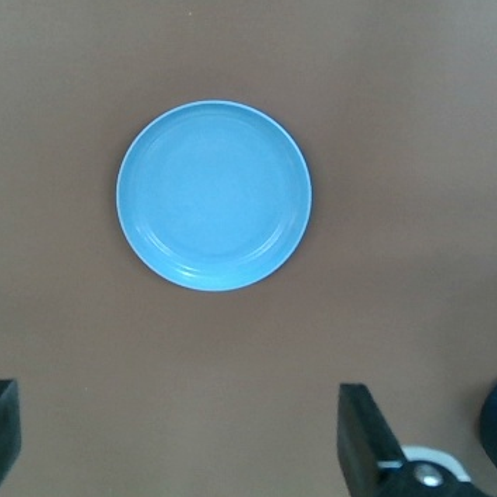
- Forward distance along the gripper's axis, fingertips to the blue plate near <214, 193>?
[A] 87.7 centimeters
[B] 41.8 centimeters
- [B] 41.8 centimeters
